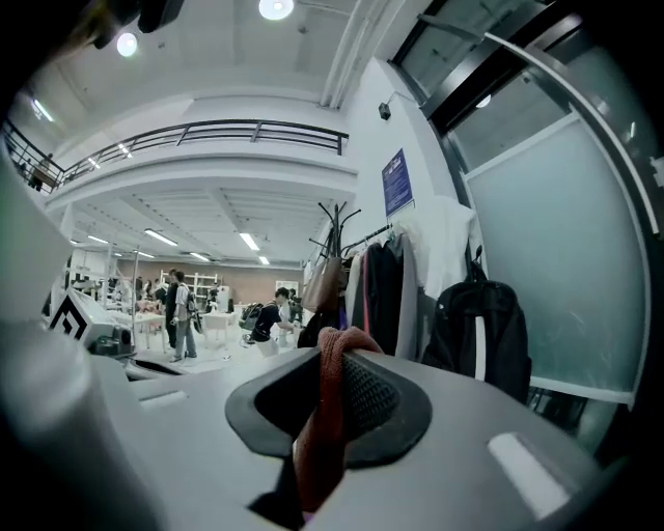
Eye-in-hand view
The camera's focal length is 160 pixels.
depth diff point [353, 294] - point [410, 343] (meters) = 0.31
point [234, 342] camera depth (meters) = 3.23
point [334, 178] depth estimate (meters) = 1.75
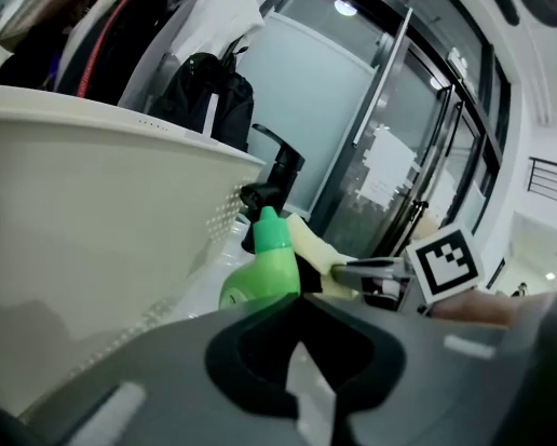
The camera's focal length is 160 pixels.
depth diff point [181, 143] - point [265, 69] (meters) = -0.71
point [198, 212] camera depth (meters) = 0.12
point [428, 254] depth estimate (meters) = 0.12
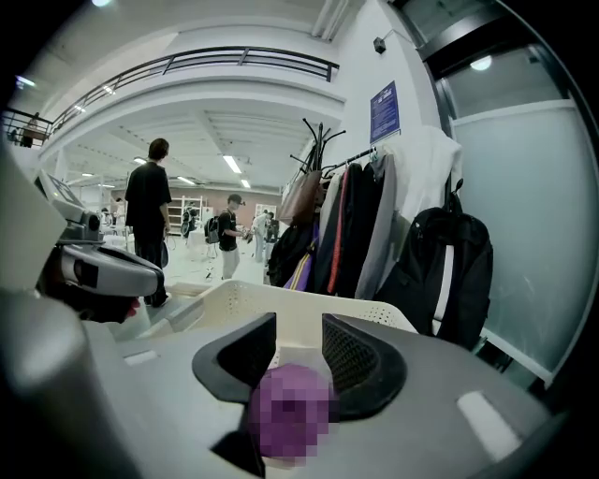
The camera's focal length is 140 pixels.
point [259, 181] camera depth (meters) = 4.18
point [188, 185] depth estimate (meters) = 3.82
